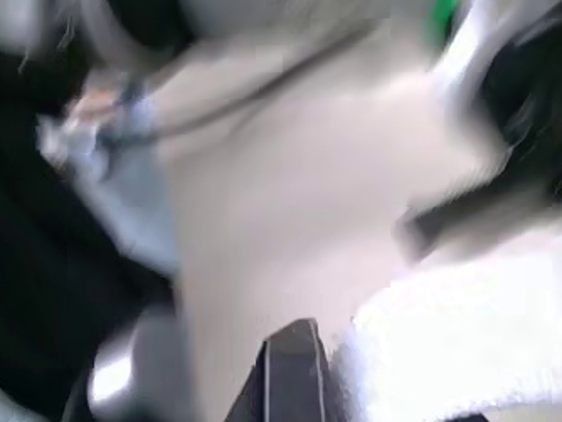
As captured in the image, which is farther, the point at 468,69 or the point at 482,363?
the point at 468,69

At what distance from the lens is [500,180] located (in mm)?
185

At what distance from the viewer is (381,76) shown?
1.015 ft

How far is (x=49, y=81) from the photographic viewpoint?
11.23 inches

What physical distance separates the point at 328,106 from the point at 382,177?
0.183 ft

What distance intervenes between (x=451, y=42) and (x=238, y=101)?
17.5 centimetres

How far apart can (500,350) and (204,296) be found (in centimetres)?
22.4

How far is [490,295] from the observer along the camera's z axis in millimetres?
70

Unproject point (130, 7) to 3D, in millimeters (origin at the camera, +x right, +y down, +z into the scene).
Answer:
(-57, -77, 262)

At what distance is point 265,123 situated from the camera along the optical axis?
1.072 ft

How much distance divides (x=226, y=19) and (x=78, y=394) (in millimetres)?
264

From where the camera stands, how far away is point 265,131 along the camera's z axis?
0.324 m

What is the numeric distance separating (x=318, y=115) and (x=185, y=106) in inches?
3.34

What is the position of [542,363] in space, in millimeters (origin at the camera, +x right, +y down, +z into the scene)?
(26, 15, 65)

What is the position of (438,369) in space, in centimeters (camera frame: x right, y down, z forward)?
(1.6, 1.6, 6.7)

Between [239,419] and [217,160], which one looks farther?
[217,160]

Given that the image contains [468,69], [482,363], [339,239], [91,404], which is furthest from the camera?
[91,404]

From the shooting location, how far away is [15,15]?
27.3 cm

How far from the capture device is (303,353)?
77 millimetres

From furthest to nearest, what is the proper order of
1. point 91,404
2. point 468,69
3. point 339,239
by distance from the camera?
point 91,404 > point 339,239 > point 468,69

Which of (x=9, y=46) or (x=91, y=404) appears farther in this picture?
(x=91, y=404)

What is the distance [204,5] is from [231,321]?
12.1cm

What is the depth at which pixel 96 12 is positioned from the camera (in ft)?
0.873
